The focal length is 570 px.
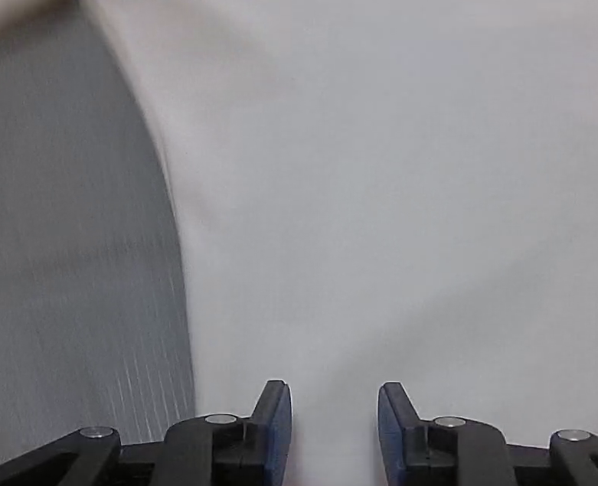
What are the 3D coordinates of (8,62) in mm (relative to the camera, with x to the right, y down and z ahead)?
(-160, -99, 274)

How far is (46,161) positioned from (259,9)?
133mm

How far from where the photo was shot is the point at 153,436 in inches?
7.66

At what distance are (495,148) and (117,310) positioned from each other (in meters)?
0.175

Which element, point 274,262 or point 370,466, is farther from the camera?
point 274,262

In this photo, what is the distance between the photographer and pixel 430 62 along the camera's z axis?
26.6cm

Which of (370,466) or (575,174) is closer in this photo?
(370,466)

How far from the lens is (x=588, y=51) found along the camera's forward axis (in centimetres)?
27.3

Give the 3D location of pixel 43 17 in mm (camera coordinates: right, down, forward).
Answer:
(-148, -130, 288)

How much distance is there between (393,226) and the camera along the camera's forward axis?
0.229 m

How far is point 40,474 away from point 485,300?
0.580ft

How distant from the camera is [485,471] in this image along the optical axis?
0.273ft

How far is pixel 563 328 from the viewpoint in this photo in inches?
8.26

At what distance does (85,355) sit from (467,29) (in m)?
0.240

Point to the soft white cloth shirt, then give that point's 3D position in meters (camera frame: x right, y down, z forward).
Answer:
[468,145], at (0.075, -0.044, 0.245)

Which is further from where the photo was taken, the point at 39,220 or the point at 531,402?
the point at 39,220

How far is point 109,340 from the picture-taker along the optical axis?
210 millimetres

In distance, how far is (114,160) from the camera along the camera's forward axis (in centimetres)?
24.6
